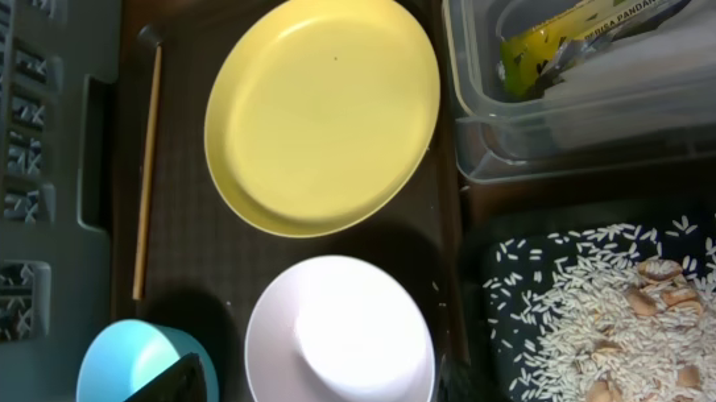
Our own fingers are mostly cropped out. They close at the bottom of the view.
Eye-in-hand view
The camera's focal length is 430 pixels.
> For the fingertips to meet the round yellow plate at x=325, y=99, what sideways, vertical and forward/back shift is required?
0.2 inches to the right, 1.2 inches up, 10.4 inches forward.
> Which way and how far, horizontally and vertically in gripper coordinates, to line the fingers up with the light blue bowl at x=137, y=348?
5.9 inches to the left, 6.4 inches down.
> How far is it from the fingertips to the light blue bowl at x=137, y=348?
12.0 inches.
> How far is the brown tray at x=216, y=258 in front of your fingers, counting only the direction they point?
9.4 inches.
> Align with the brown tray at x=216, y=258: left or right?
Left.
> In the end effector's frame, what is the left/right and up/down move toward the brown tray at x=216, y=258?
3.3 inches to the left, 3.6 inches down.
